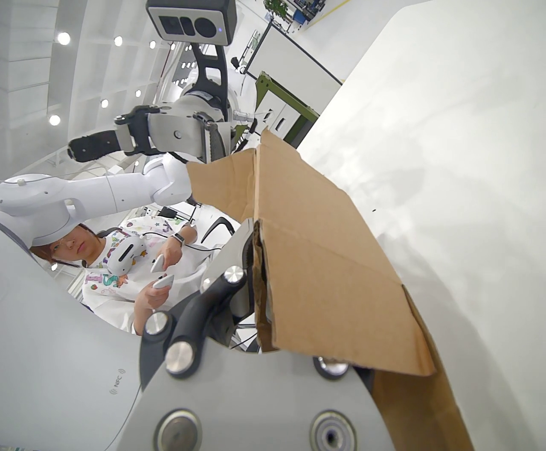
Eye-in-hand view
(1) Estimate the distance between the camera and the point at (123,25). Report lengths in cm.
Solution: The depth is 401.3 centimeters.
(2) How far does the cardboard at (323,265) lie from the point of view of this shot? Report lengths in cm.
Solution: 7.9 centimeters, roughly.
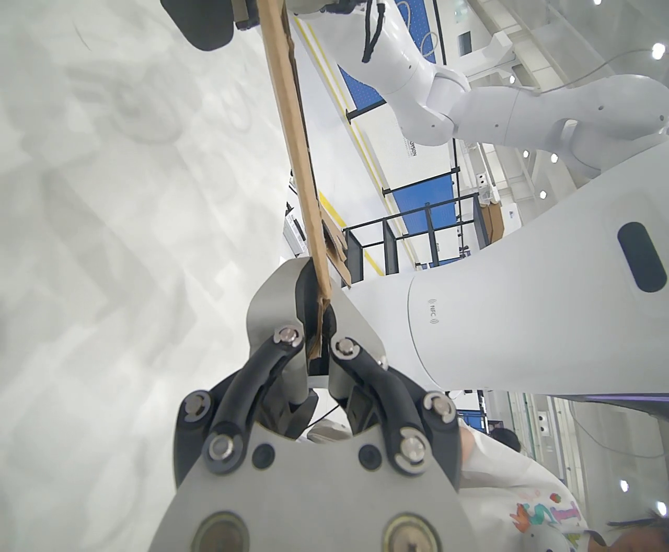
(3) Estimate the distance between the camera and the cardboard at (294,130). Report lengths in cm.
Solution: The depth is 9.0 centimeters.
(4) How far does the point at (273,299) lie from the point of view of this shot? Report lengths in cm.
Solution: 10.5 centimeters, roughly.
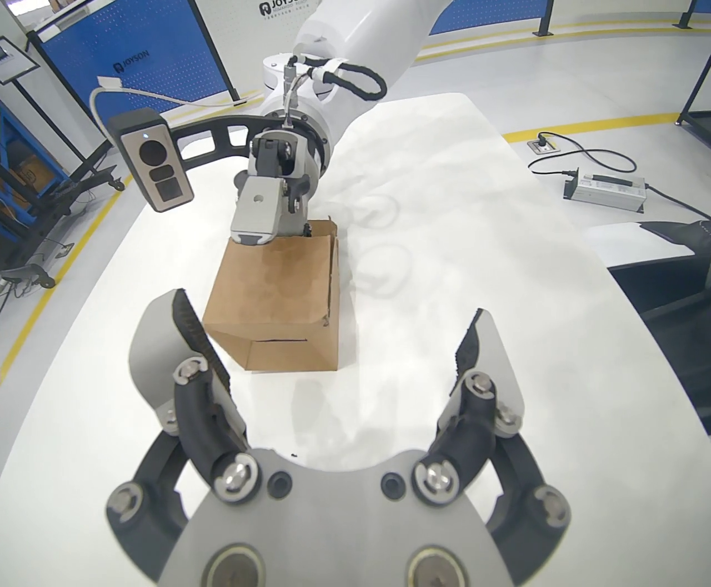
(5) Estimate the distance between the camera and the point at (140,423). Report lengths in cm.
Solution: The depth is 22.4 centimeters.
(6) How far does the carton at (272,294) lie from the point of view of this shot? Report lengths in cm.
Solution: 17.4 centimeters, roughly.
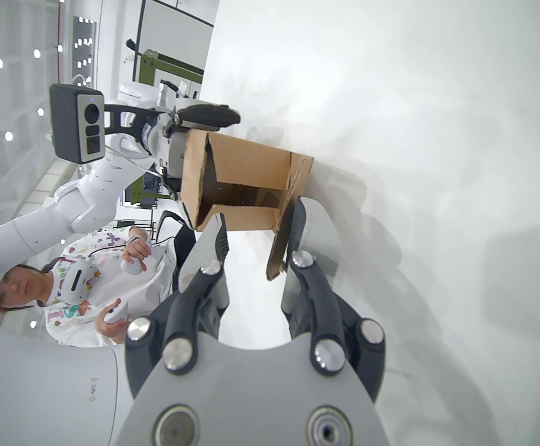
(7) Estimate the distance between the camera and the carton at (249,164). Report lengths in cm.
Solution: The depth is 15.5 centimeters.
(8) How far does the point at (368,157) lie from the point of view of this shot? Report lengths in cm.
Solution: 12.0 centimeters, roughly.
